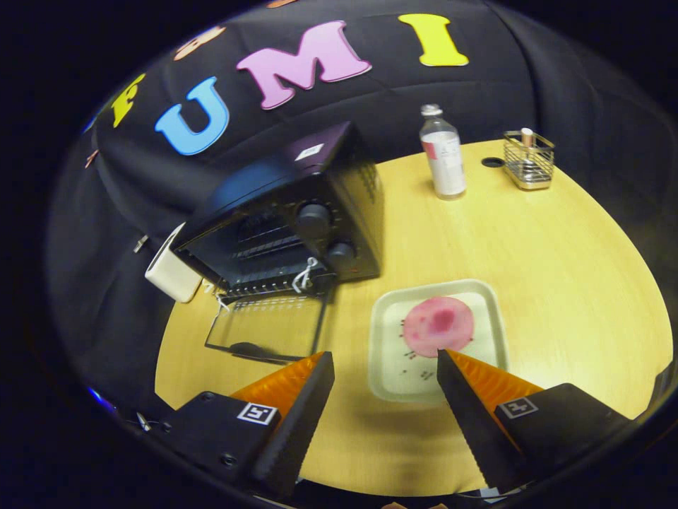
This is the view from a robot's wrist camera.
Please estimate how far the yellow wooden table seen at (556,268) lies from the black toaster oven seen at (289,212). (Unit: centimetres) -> Close to 34.0 cm.
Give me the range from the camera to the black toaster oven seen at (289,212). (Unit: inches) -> Roughly 9.7 in from the viewpoint.
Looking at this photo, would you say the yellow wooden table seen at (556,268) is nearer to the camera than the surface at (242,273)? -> Yep
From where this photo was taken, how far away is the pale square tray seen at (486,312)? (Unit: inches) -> Somewhere near 8.5 in.
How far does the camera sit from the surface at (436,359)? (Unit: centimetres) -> Somewhere near 21.2 cm.
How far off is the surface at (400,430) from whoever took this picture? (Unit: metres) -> The surface at (400,430) sits about 0.172 m away.
